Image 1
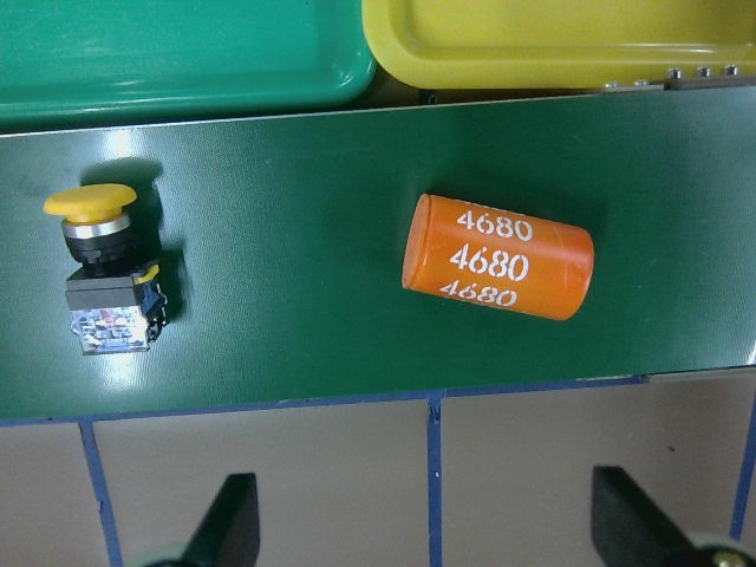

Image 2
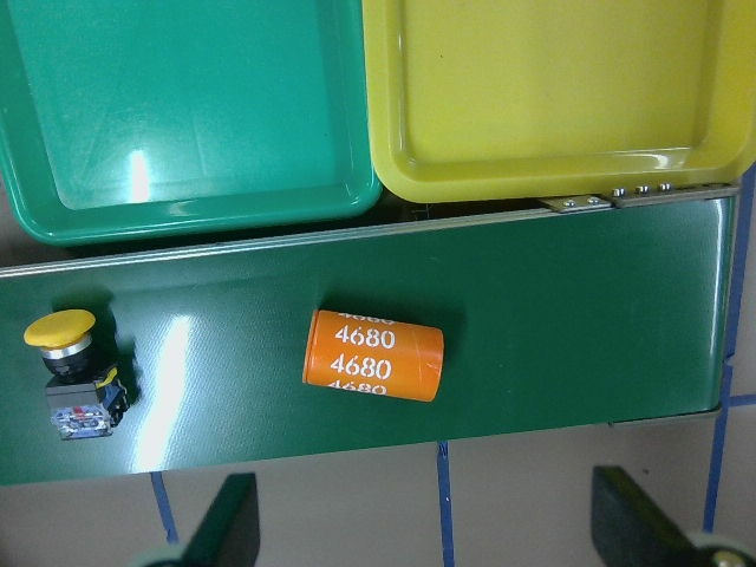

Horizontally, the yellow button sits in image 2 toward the left.
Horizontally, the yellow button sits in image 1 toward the left.
